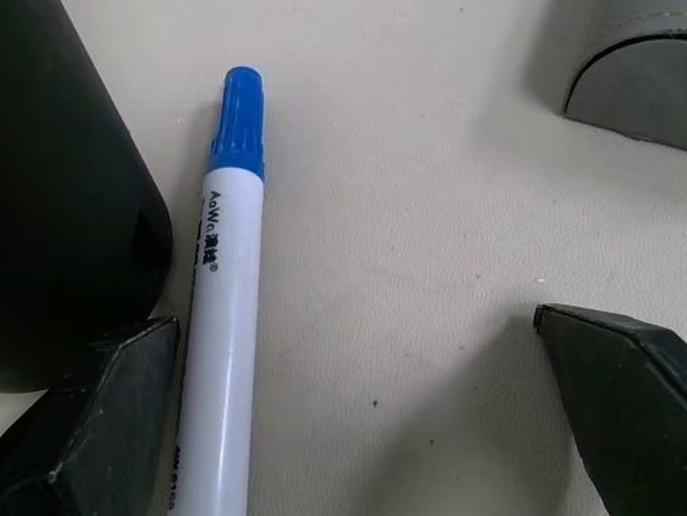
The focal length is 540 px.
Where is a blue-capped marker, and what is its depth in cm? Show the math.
Position in the image: (221, 335)
Edges: (190, 308), (257, 315)
Size in pixels = √((257 - 190)² + (315 - 308)²) = 67 px
Physical size ≈ 1.2 cm
Distance from the camera = focal length × physical size / size in pixels = 540 × 1.2 / 67 = 9.7 cm
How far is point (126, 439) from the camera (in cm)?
7.2
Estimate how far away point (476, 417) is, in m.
0.097
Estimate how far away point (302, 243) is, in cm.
11.7
